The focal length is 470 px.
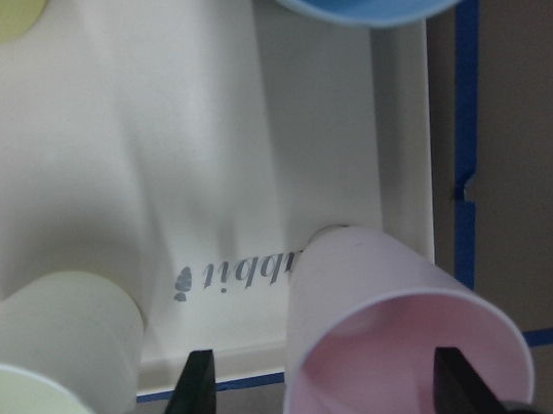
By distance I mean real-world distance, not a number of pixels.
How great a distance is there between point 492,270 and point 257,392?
0.434 feet

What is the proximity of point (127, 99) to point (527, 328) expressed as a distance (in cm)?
22.4

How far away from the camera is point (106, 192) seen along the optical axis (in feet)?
0.66

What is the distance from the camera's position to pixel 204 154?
0.657 ft

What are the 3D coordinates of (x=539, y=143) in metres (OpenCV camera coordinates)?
(0.120, -0.029, 0.213)

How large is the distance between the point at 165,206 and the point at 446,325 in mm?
125

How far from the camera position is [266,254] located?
217mm

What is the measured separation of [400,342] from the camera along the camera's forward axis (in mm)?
202

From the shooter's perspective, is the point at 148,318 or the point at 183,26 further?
the point at 148,318

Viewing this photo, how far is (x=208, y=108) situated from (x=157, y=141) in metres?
0.03

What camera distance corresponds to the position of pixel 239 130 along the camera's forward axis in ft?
0.65

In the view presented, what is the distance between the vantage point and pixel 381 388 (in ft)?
0.61

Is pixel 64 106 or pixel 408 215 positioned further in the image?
pixel 408 215

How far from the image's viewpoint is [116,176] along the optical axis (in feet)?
0.66

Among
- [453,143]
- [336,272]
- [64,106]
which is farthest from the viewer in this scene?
[453,143]

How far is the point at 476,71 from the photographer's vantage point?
0.20 metres

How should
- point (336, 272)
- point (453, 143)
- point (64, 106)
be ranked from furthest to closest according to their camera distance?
1. point (453, 143)
2. point (64, 106)
3. point (336, 272)

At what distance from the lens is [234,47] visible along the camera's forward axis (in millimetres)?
186

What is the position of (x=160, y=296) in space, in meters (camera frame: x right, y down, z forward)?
(-0.053, 0.041, 0.219)

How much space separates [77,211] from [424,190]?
0.15m

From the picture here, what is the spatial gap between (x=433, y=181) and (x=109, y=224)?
145mm

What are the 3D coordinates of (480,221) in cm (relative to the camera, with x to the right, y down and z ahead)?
(9.7, 0.7, 22.3)
